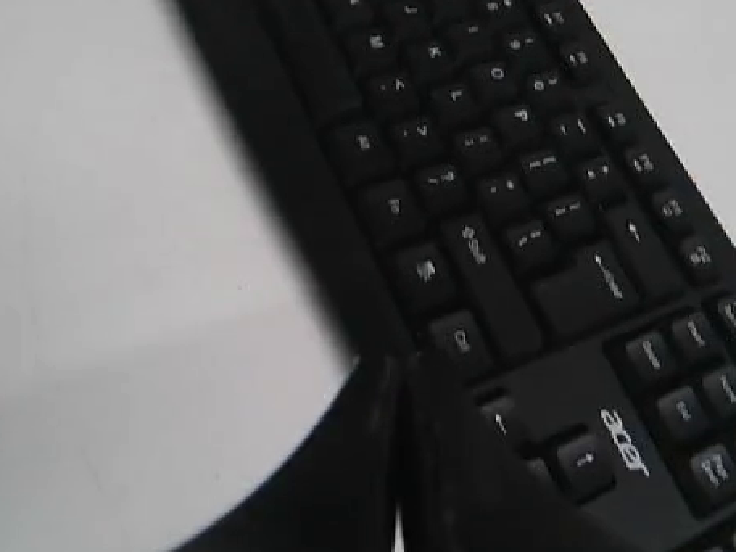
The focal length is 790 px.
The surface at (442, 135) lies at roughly 26.6 centimeters from the camera.
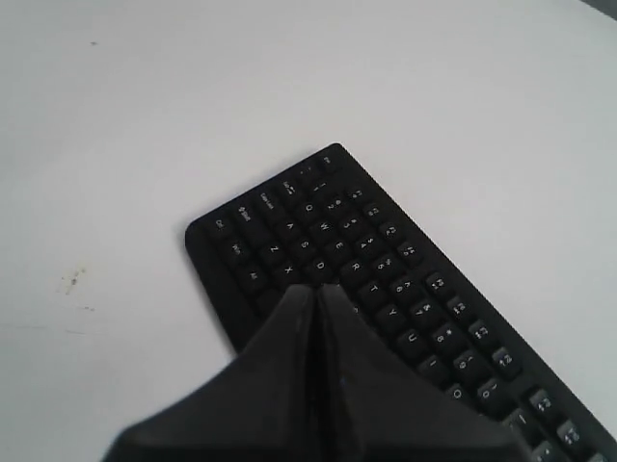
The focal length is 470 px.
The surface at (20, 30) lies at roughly 49.1 centimeters from the camera.
